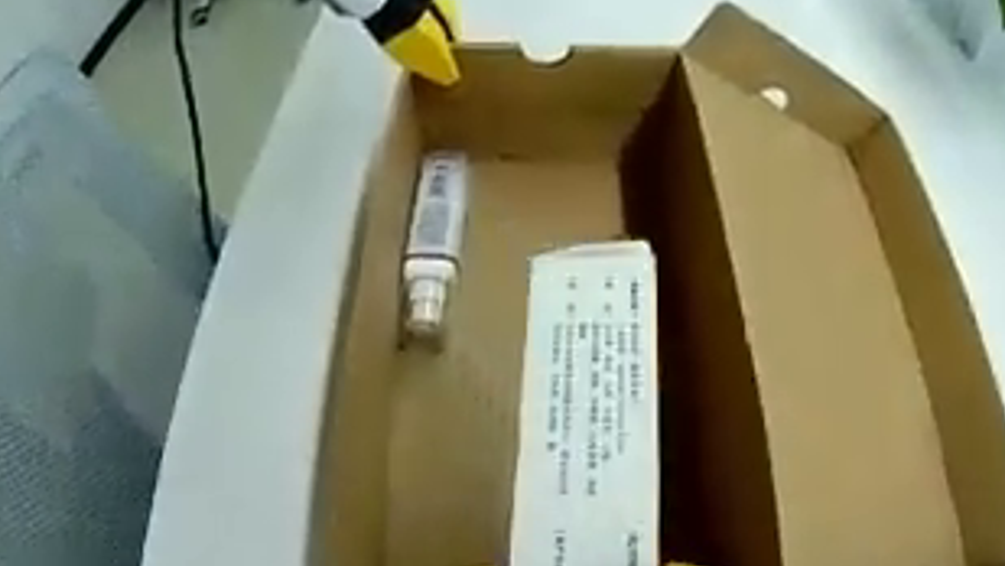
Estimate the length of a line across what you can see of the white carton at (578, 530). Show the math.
Real size ≈ 2.6 cm
Edges: (511, 530), (655, 532)
Apparent size = √((655 − 511)² + (532 − 530)²) = 144 px
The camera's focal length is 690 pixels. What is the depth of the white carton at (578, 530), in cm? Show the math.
Distance = focal length × real size / apparent size = 690 × 2.6 / 144 = 12.5 cm
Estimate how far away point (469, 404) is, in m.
0.33
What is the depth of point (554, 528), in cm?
12.1
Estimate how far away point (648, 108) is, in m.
0.40
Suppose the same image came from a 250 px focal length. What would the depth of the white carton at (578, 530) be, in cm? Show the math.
Distance = focal length × real size / apparent size = 250 × 2.6 / 144 = 4.5 cm
